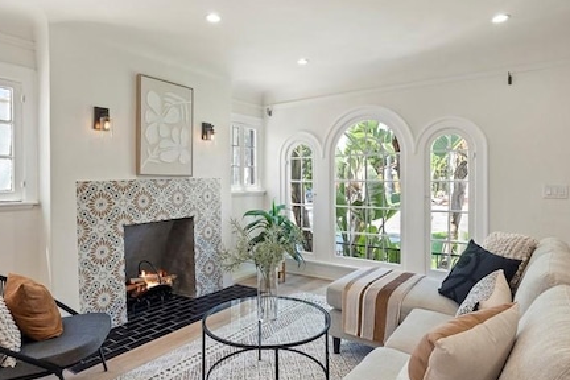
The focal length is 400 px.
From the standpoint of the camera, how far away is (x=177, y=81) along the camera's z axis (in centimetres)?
406

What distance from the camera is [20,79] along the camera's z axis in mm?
3047

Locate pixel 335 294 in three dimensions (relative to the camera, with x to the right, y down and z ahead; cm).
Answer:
(37, 76, 291)

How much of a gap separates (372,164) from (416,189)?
0.62 metres

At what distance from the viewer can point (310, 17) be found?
3057 millimetres

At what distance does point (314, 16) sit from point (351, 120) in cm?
204

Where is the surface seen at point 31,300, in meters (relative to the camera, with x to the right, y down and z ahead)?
(-1.47, 0.64, 2.27)

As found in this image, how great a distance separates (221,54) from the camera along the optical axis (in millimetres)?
3893

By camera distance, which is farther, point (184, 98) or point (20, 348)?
point (184, 98)

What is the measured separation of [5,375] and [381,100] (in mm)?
4206

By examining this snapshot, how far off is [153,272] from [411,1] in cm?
359

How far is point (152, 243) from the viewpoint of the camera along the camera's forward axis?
4.46m

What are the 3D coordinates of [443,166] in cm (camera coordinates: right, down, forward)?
(173, -26, 436)

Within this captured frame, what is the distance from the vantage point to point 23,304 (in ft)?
7.37

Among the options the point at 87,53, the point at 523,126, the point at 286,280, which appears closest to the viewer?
the point at 87,53

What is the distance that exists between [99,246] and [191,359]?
4.25ft

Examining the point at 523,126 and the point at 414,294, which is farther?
the point at 523,126

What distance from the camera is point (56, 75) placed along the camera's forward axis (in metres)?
3.07

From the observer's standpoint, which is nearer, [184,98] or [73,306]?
[73,306]

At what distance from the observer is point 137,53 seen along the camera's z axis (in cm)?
364

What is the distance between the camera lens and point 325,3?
9.18 feet

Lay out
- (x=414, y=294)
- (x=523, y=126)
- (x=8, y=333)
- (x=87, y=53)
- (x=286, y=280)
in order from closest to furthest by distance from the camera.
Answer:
(x=8, y=333)
(x=414, y=294)
(x=87, y=53)
(x=523, y=126)
(x=286, y=280)

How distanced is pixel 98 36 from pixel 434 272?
4.08 metres
